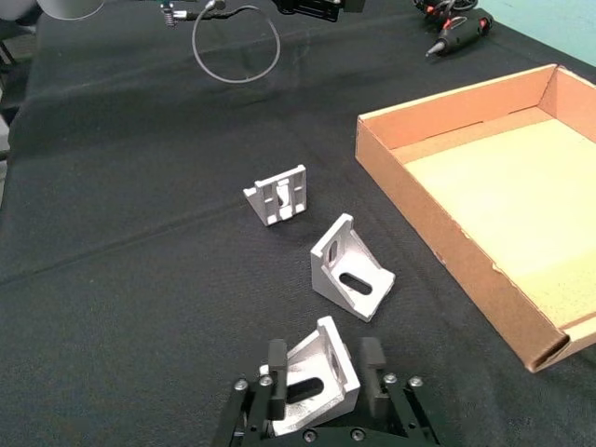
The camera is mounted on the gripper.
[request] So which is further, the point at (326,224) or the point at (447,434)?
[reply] The point at (326,224)
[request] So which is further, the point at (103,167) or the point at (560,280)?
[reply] The point at (103,167)
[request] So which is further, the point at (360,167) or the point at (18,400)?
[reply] The point at (360,167)
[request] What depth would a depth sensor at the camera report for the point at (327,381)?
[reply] Around 18.5 cm
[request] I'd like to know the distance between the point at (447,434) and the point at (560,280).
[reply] Around 16.7 cm
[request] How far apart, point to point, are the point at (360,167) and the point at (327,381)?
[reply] Around 17.7 cm
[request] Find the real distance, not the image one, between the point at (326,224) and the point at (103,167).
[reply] Around 20.2 cm
